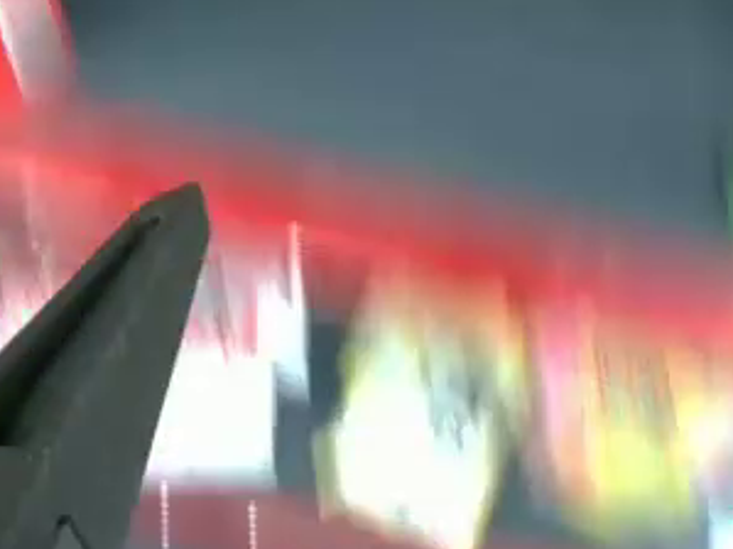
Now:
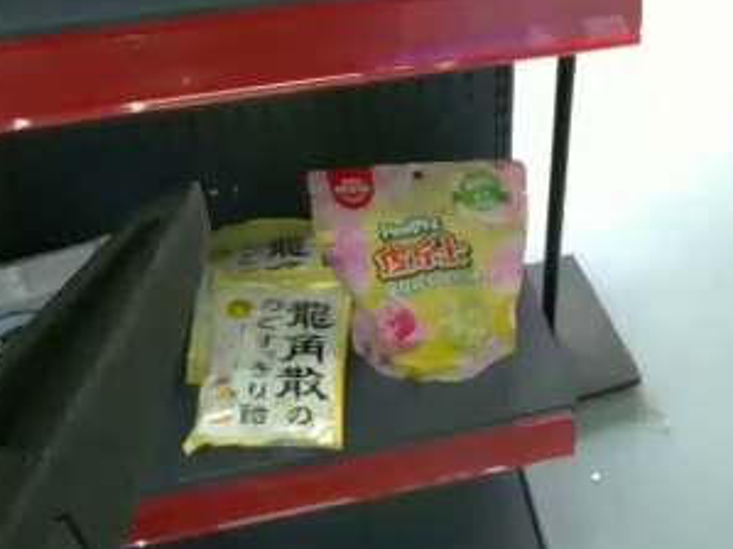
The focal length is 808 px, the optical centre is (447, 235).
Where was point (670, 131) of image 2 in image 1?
out of view
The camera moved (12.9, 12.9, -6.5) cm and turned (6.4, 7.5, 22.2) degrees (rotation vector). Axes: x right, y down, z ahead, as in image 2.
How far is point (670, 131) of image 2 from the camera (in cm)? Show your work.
Match in image 1: out of view, so can't triangulate
Estimated depth ~ 193.5 cm
